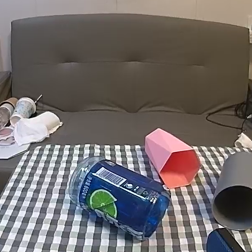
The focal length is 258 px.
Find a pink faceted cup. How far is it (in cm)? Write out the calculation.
Location: (173, 163)
Edges: (153, 168), (189, 146)
Span in the image = sqrt((189 - 153)**2 + (168 - 146)**2) = 42 px
Physical span ~ 6.1 cm
Distance = focal length * physical span / span in the image = 258 * 6.1 / 42 = 37.5 cm
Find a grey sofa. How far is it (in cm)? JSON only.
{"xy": [127, 71], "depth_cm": 110.7}
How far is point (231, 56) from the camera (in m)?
1.050
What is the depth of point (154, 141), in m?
0.402
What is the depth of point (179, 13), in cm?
106.8
